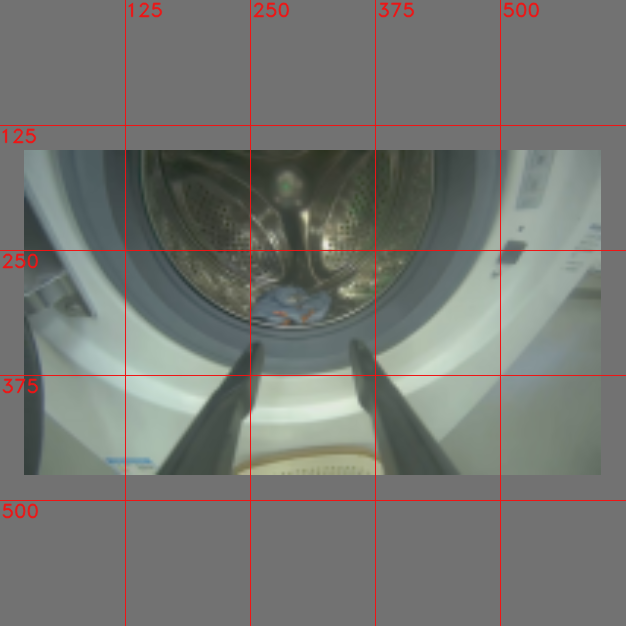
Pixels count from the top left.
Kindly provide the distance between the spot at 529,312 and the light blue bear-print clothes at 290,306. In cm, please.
29.7 centimetres
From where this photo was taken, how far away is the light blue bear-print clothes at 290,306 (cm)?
35.7 centimetres
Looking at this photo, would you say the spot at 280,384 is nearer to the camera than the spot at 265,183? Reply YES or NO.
YES
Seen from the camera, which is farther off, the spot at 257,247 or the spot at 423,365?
the spot at 257,247
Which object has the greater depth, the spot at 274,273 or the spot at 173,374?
the spot at 274,273
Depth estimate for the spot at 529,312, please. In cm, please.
23.4 centimetres
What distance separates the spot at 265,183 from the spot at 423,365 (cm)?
40.0 centimetres
